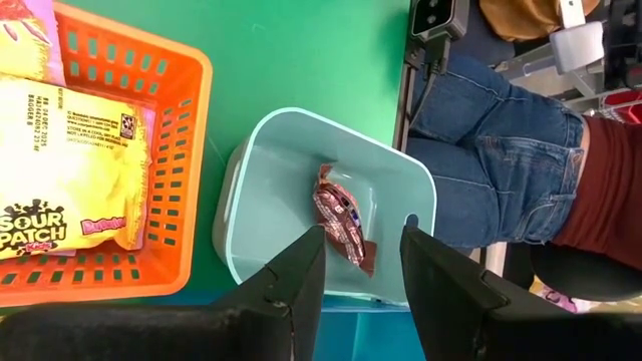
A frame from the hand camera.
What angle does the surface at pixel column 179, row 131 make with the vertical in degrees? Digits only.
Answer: 11
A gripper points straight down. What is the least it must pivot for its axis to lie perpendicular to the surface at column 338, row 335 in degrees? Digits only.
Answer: 2
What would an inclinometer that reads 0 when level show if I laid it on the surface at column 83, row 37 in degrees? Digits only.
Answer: 77
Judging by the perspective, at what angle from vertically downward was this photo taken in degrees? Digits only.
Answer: 35
